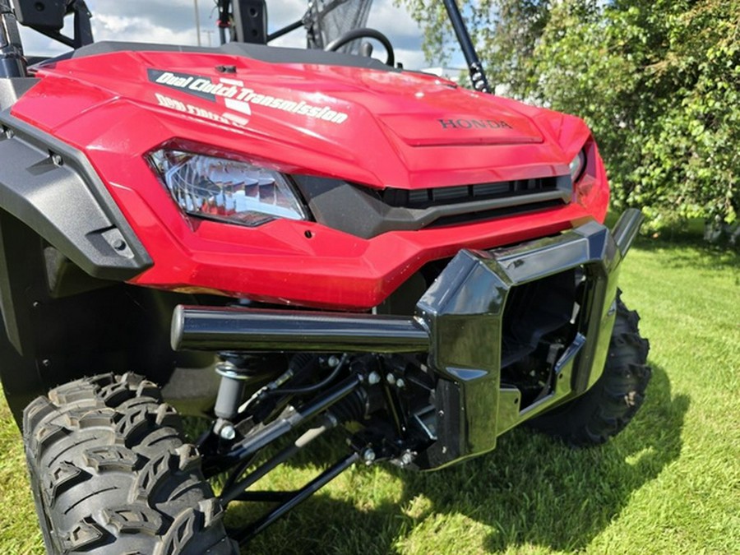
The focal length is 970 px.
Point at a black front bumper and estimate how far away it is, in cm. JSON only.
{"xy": [455, 331], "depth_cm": 159.4}
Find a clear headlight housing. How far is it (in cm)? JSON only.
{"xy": [226, 188], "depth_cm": 161.0}
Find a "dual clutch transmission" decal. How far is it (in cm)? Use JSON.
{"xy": [237, 97], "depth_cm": 166.7}
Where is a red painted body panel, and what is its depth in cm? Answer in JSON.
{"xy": [304, 142], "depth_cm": 161.7}
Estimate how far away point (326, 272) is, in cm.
156.7
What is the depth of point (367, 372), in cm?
178.7
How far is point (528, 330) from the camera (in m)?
1.983
